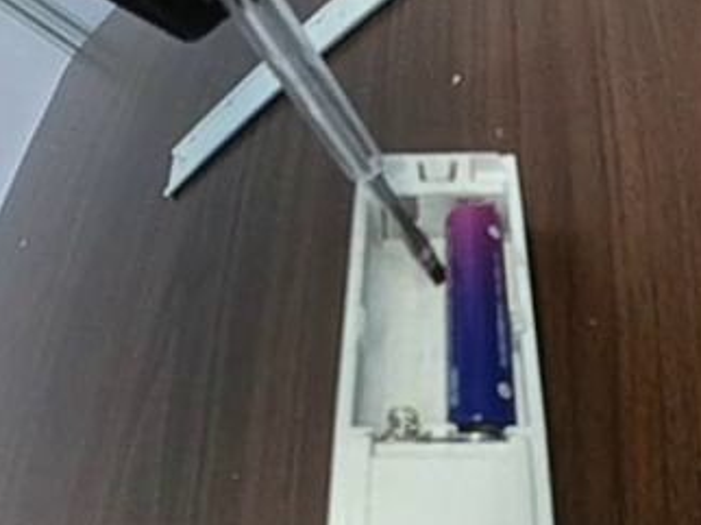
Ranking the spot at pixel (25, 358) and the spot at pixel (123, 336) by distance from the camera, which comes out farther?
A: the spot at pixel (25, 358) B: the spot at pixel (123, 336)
A
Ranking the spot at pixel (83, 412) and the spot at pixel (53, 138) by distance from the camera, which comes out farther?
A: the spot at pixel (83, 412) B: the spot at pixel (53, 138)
B
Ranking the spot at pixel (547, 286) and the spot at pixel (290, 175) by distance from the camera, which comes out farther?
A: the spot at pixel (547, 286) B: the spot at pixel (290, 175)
B
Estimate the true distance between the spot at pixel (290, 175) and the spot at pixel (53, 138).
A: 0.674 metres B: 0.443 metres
B
